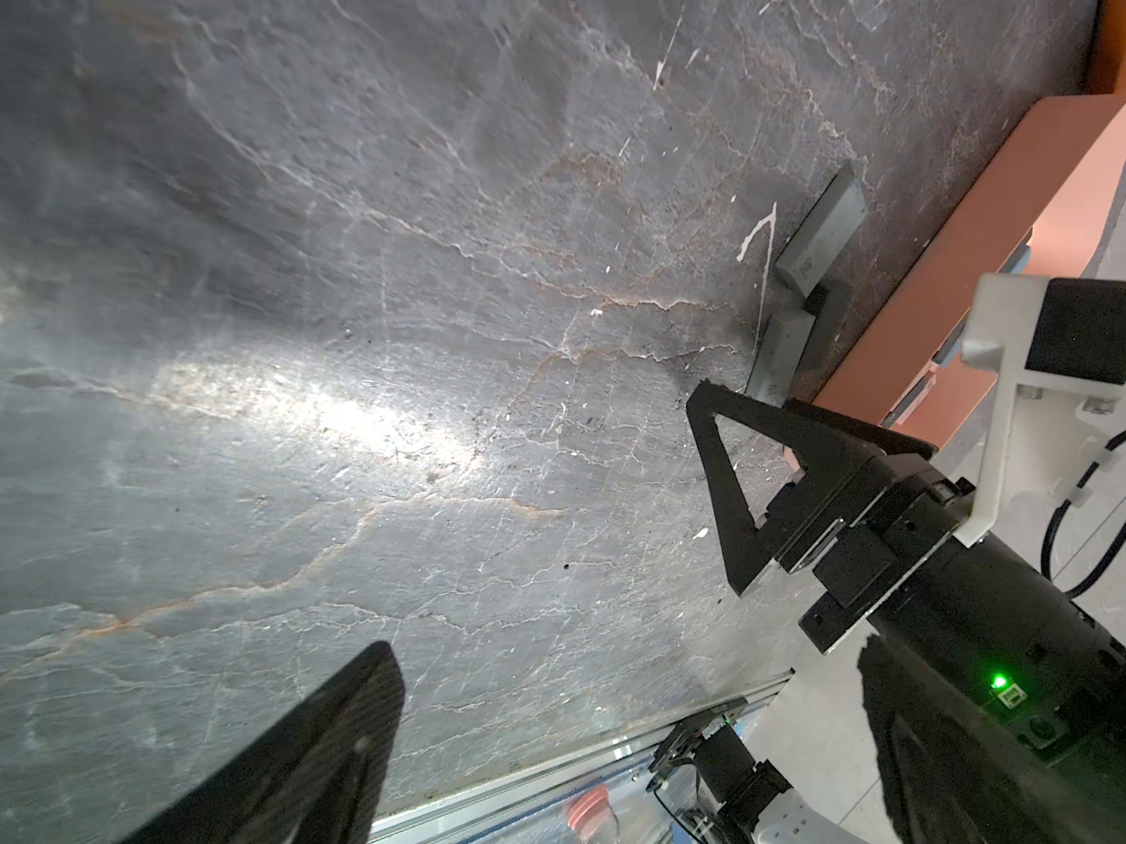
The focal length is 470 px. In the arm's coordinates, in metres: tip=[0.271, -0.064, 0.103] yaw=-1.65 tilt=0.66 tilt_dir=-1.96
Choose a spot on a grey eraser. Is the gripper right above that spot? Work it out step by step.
Grey eraser: pixel (834, 218)
Spot straight below the gripper: (464, 422)
Error right in the picture: about 0.162 m
Error up in the picture: about 0.035 m
Picture right, in the arm's axes = (cos(yaw), sin(yaw)) = (cos(-1.65), sin(-1.65)) = (-0.079, -0.997)
Picture up, in the arm's axes = (-sin(yaw), cos(yaw)) = (0.997, -0.079)
Move = error right * picture right + error up * picture up = 0.162 * (-0.079, -0.997) + 0.035 * (0.997, -0.079) = (0.022, -0.164) m
Target = tip + move = (0.271, -0.064) + (0.022, -0.164) = (0.293, -0.228) m
Distance to move = sqrt(0.022^2 + (-0.164)^2) = 0.165 m
Lined up (within 0.02 m)? 0.165 >= 0.02, so no
